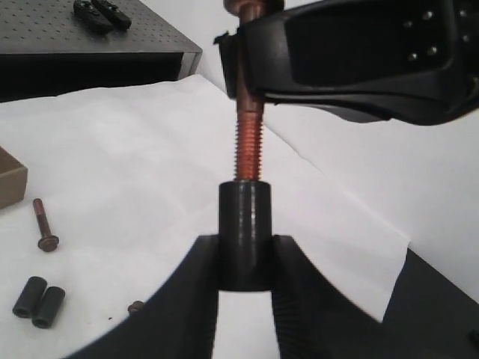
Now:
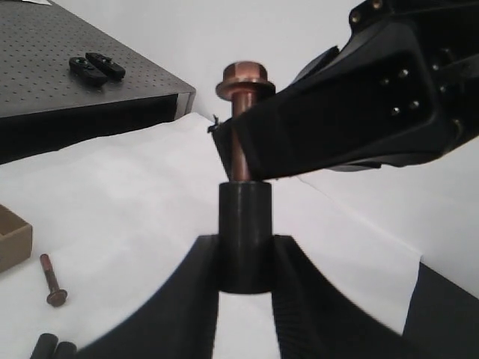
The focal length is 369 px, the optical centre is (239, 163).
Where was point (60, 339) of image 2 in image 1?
[49, 284]
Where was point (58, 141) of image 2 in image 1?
[58, 86]
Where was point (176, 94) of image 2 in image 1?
[181, 53]
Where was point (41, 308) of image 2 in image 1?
[32, 251]
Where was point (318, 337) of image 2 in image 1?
on the gripper
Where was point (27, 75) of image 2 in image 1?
[29, 14]
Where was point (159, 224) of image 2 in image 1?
[155, 181]
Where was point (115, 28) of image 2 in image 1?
out of view
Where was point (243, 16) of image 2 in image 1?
out of view
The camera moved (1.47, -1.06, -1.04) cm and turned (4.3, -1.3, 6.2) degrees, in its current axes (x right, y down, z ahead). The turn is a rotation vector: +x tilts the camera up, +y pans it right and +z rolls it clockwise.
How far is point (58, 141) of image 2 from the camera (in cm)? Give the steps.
In image 1: (58, 86)
Lens distortion: small
Without the rotation = (58, 86) rotated by (-4.3, 1.3, -6.2) degrees = (65, 134)
Disparity in x = 65 − 58 = 7 px, too small to triangulate
Depth ≈ 68.2 cm
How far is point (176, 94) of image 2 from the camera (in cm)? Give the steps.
In image 1: (181, 53)
Lens distortion: small
Without the rotation = (181, 53) rotated by (-4.3, 1.3, -6.2) degrees = (181, 89)
Disparity in x = 181 − 176 = 5 px, too small to triangulate
Depth ≈ 88.8 cm
